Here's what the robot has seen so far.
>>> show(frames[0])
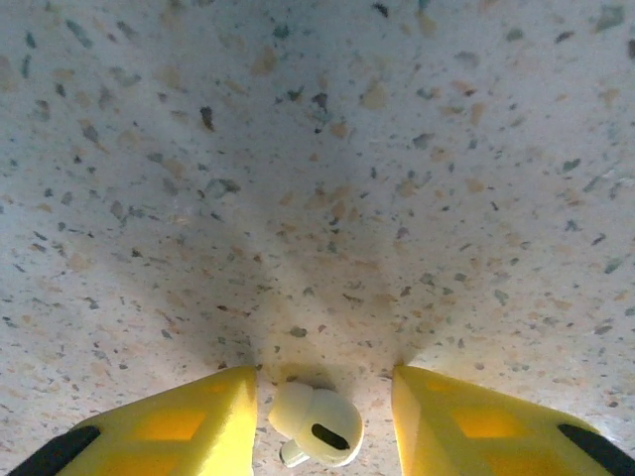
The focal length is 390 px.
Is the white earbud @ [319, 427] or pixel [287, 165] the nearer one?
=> Pixel [287, 165].
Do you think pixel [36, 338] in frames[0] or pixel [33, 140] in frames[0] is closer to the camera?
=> Pixel [33, 140] in frames[0].
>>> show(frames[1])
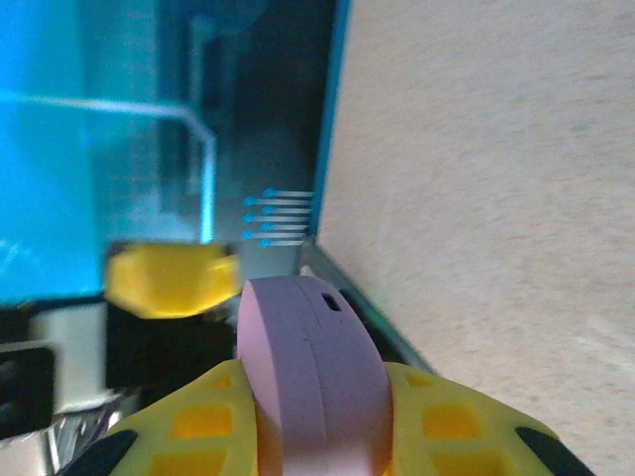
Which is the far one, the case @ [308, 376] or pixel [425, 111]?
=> Pixel [425, 111].
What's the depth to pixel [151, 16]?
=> Roughly 0.608 meters.
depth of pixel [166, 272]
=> Roughly 0.153 meters.
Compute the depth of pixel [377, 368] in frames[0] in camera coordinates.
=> Roughly 0.090 meters.
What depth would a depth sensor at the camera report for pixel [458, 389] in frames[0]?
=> Roughly 0.075 meters.
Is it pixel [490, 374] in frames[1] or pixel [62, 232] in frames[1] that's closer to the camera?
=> Pixel [490, 374] in frames[1].
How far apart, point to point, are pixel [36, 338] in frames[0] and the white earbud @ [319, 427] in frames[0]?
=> Roughly 0.071 meters.
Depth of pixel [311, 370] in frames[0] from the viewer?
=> Roughly 0.092 meters.
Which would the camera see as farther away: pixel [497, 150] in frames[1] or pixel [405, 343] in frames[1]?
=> Pixel [405, 343] in frames[1].
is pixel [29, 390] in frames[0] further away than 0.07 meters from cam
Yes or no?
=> Yes.
